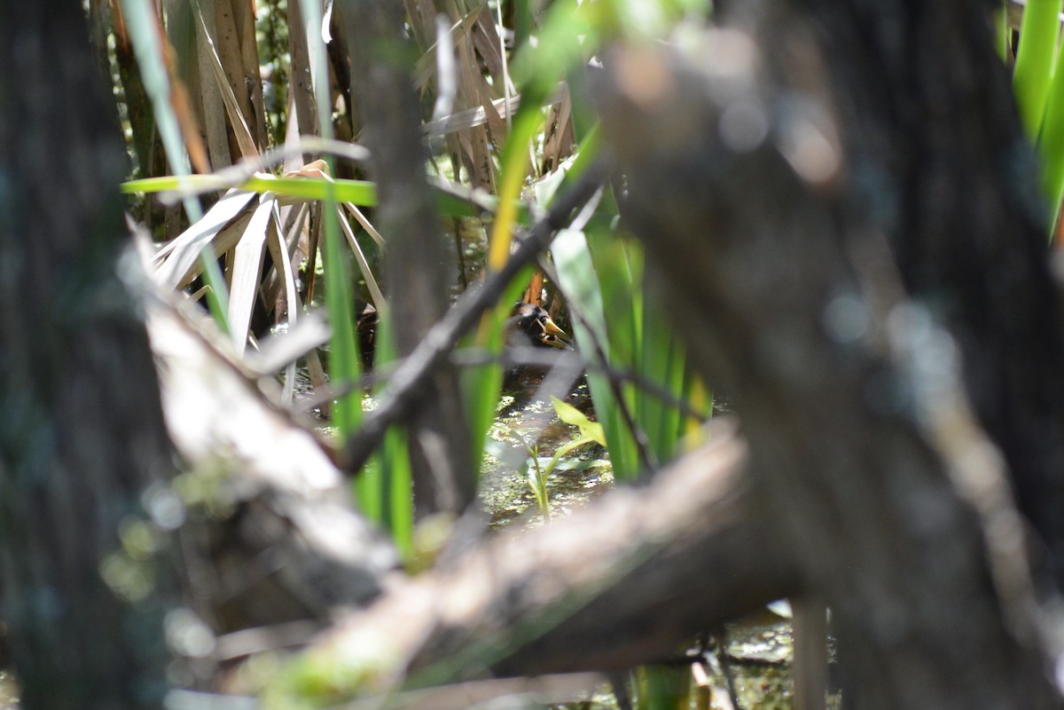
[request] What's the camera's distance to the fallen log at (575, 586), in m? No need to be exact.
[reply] 1.27 metres from the camera.
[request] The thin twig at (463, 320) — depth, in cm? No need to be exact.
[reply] About 143 centimetres from the camera.
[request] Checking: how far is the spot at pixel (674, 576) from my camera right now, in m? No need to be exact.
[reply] About 1.27 metres.
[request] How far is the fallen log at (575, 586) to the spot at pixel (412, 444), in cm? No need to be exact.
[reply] Roughly 33 centimetres.
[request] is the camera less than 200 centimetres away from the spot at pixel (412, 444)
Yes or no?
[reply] Yes.
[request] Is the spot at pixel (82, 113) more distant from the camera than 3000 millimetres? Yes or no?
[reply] No.
